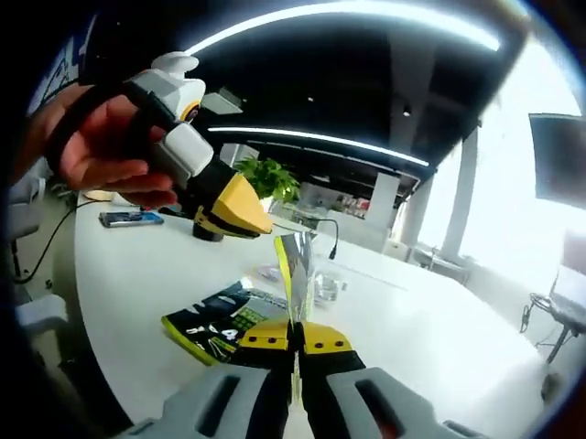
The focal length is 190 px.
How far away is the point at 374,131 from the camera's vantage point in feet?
10.592

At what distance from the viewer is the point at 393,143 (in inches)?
132.38

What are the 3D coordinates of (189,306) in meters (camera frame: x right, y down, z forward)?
(-0.125, 0.089, 0.171)

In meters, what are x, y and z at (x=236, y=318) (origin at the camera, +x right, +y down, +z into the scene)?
(-0.072, 0.100, 0.182)

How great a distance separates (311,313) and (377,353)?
107mm

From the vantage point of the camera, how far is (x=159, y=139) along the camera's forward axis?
0.086m

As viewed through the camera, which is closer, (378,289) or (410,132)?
(378,289)

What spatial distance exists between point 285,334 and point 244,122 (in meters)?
5.254

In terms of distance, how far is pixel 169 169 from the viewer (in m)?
0.096

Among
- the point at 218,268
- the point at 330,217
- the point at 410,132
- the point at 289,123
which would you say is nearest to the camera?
the point at 218,268

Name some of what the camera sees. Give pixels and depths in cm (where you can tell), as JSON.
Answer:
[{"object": "dark packet", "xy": [220, 327], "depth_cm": 15.9}, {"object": "upright silvery sheet", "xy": [295, 264]}]

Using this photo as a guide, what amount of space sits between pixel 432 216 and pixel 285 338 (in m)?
3.791

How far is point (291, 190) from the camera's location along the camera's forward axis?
3.315 ft

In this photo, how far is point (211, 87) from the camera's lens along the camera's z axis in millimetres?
2842

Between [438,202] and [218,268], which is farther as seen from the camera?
[438,202]

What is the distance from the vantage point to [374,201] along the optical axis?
204.93 inches

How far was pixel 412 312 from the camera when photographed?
1.070 feet

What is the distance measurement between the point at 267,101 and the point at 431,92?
2.932 m
